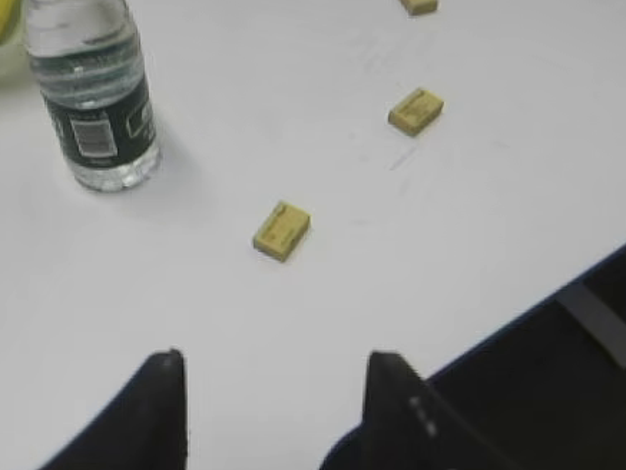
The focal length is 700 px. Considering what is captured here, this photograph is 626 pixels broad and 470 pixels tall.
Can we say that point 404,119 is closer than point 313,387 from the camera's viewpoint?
No

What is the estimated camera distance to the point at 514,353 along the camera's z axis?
1170 millimetres

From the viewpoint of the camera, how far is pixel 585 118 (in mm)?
477

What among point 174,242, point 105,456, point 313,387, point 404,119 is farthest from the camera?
point 404,119

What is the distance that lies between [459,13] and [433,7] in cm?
2.0

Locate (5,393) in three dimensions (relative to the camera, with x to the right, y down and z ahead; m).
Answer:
(-0.157, 0.081, 0.352)

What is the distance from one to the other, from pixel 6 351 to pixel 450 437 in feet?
1.080

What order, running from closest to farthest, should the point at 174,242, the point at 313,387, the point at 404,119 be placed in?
the point at 313,387
the point at 174,242
the point at 404,119

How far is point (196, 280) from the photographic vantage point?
395 millimetres

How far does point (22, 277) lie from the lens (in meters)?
0.390

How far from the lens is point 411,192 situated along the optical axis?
437 millimetres

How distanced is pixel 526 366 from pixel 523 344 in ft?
0.126

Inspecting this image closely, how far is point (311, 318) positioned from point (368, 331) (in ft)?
0.103

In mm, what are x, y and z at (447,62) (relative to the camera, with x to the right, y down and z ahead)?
(94, -122, 503)

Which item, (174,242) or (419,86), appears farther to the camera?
(419,86)

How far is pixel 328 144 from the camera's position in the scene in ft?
1.497

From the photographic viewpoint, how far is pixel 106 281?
15.41 inches

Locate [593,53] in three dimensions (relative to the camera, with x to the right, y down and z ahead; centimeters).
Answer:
(19.7, -12.8, 51.3)

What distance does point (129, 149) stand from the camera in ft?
1.306

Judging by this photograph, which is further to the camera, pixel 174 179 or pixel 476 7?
pixel 476 7

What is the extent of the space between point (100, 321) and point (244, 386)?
87mm

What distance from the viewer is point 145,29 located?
20.15 inches

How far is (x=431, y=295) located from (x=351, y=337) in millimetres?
52
